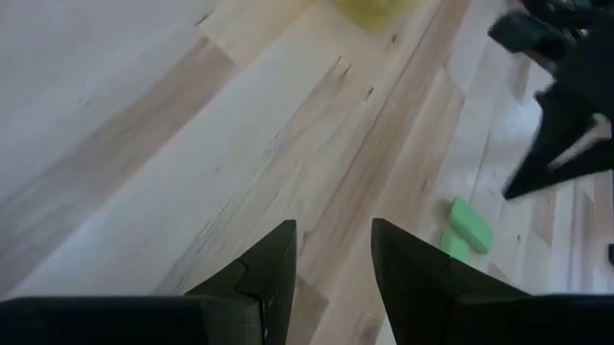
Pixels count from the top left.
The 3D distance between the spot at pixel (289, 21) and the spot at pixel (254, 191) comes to 0.135 m.
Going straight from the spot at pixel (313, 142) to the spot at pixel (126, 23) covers 0.129 m.
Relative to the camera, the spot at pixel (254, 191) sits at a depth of 0.184 m.
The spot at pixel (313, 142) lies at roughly 0.214 m from the camera.
